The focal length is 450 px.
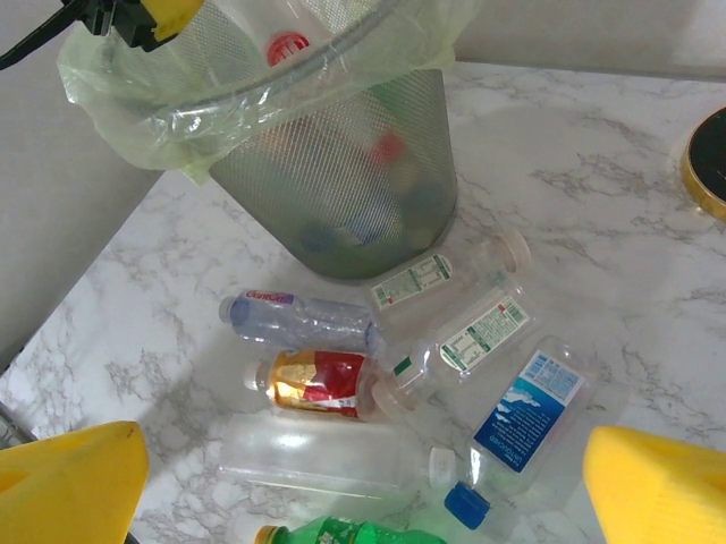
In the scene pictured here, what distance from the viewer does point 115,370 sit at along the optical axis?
0.559 meters

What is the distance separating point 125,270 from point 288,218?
0.380 metres

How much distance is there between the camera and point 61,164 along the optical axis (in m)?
0.664

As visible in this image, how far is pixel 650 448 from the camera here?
0.256ft

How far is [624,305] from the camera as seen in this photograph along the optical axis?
0.405 m

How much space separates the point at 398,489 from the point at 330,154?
0.947 feet

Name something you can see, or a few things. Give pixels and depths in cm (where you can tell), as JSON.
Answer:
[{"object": "green bottle", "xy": [342, 533]}, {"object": "blue-capped clear bottle", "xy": [301, 321]}, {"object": "blue label", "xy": [522, 414], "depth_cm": 33.8}, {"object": "long clear bottle", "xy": [330, 459]}, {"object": "red-labelled bottle", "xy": [319, 384], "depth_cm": 39.9}]

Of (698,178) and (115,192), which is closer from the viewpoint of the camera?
(698,178)

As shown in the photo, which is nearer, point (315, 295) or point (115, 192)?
point (315, 295)

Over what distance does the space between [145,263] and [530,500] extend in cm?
56.2

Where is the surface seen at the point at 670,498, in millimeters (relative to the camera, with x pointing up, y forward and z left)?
(-35, 69, -48)

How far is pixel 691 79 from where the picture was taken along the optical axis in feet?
1.661

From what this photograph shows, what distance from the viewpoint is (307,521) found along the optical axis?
1.317 ft

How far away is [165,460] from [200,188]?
390 mm

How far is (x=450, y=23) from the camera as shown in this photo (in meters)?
0.296

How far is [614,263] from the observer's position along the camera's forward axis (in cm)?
42.6

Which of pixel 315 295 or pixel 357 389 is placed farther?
pixel 315 295

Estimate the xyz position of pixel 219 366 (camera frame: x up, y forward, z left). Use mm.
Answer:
(-105, 512, 164)
